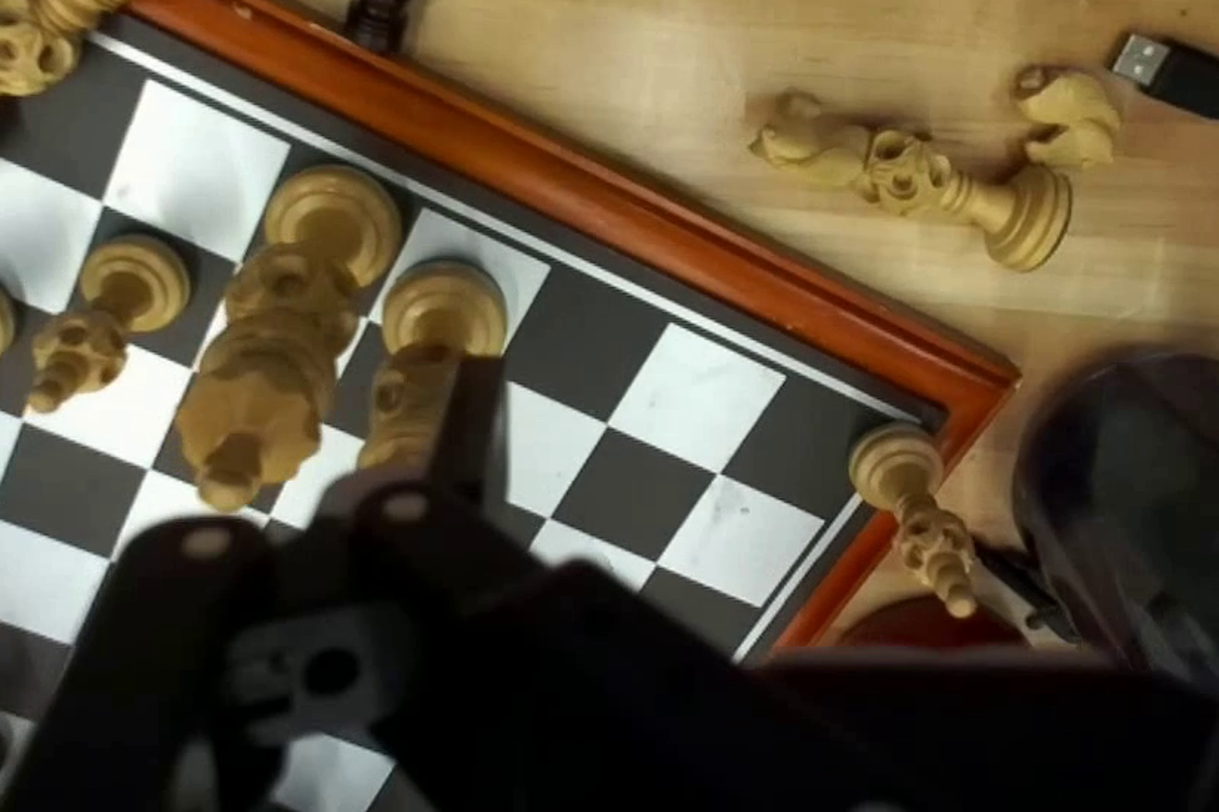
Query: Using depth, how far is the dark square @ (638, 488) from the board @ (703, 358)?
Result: Approximately 5.0 cm
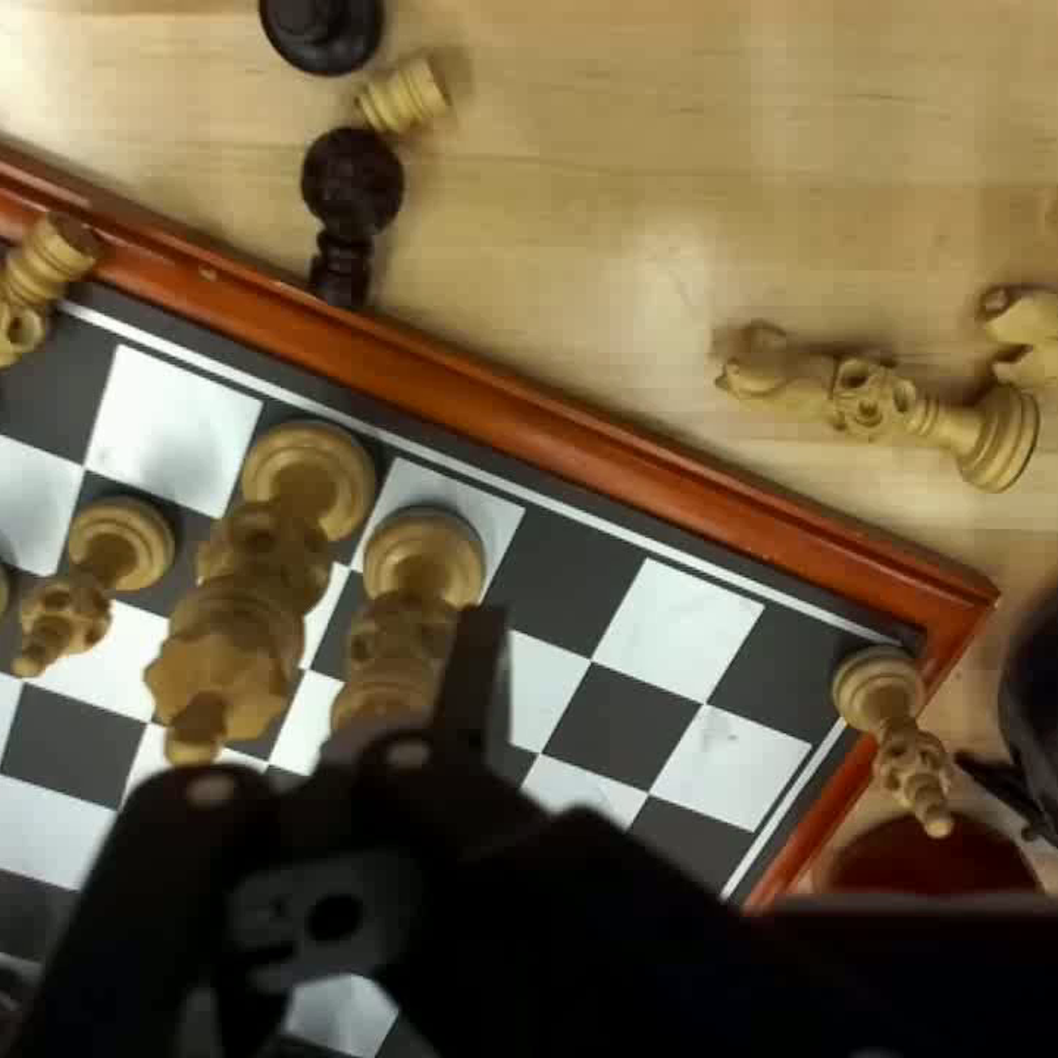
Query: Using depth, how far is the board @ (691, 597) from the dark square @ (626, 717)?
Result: Approximately 4.8 cm
